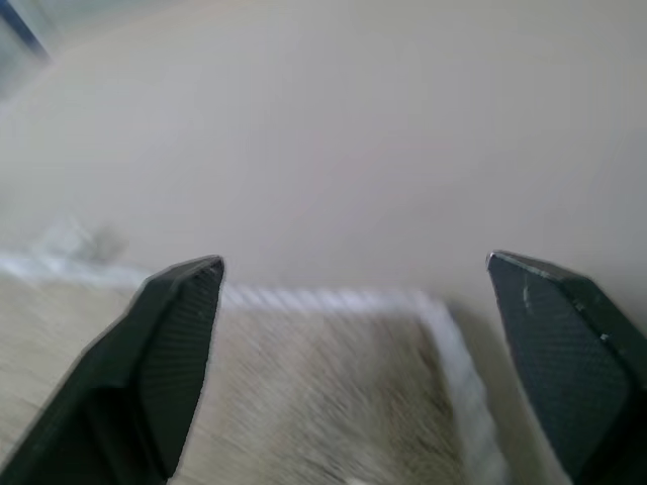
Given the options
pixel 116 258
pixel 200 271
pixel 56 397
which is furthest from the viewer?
pixel 116 258

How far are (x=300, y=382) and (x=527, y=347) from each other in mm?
76

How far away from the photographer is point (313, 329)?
0.145 metres

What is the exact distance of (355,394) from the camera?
12.4 centimetres

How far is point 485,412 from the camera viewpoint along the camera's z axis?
10.7 centimetres

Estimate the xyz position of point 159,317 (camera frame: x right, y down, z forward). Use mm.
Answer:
(-26, 13, 66)

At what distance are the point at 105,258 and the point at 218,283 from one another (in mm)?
159

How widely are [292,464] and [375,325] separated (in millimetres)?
50

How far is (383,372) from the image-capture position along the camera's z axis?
0.411 ft

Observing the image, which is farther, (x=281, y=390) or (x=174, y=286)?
(x=281, y=390)

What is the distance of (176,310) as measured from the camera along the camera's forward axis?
7.1 centimetres

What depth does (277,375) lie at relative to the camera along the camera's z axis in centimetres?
13.8

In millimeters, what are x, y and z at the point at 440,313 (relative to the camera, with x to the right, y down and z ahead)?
(40, 24, 131)

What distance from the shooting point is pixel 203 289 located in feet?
0.282

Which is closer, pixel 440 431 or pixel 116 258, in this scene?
pixel 440 431

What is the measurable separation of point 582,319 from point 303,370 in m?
0.091

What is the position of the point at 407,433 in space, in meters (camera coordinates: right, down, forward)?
(0.025, 0.054, 0.111)

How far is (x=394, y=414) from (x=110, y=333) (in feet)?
0.276

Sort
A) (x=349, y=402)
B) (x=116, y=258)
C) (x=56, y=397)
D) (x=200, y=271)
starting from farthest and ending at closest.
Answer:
(x=116, y=258) > (x=349, y=402) > (x=200, y=271) > (x=56, y=397)

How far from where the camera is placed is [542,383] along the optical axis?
76 mm

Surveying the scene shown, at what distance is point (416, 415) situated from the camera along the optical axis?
0.373ft

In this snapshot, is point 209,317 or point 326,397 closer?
point 209,317

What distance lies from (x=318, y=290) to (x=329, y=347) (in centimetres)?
2.6
